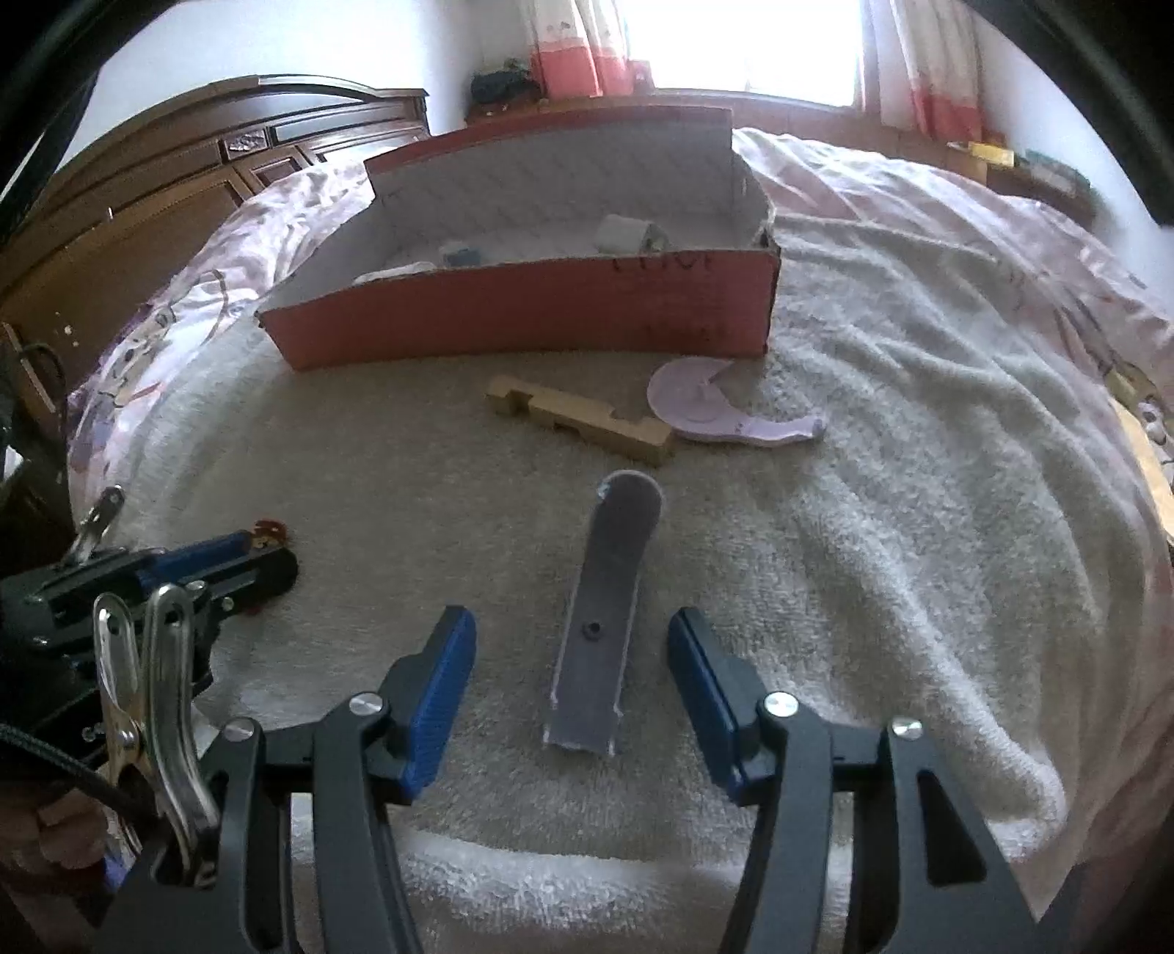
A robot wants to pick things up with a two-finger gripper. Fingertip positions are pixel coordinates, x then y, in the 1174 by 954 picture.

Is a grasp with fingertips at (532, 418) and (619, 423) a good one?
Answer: No

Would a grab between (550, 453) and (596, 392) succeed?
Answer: Yes

